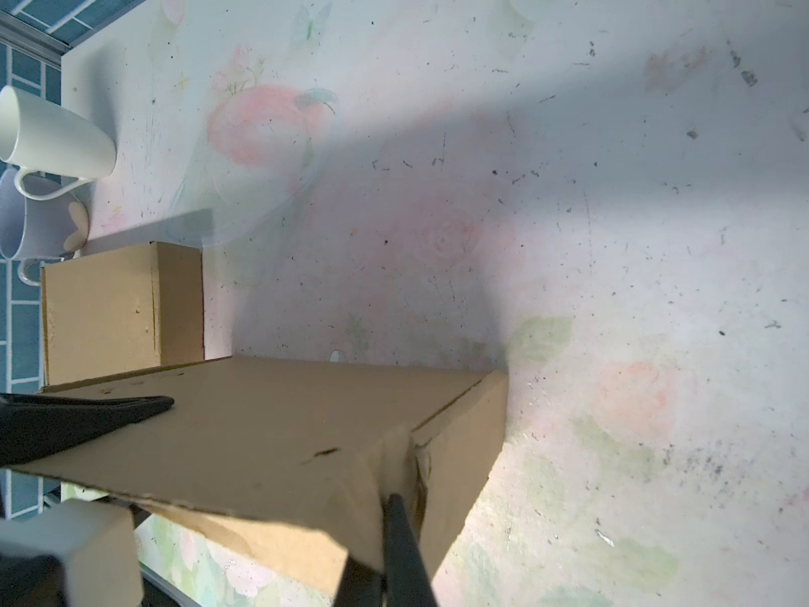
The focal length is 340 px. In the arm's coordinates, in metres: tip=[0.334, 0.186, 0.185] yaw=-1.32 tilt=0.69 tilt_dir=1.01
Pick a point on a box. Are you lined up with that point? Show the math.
Box: pixel (123, 298)
Going straight down, the gripper lands at: (401, 487)
Gap right in the image ≈ -0.390 m
Gap up in the image ≈ 0.074 m
Image right, in the arm's axes = (cos(yaw), sin(yaw)) = (cos(-1.32), sin(-1.32)) = (0.248, -0.969)
Image up, in the arm's axes = (-sin(yaw), cos(yaw)) = (0.969, 0.248)
Move = gap right × image right + gap up × image up = -0.390 × (0.248, -0.969) + 0.074 × (0.969, 0.248) = (-0.025, 0.396) m
Target = tip + move = (0.334, 0.186) + (-0.025, 0.396) = (0.309, 0.582) m
Distance to move = √((-0.025)² + 0.396²) = 0.397 m
Lined up (within 0.02 m)? 0.397 ≥ 0.02, so no
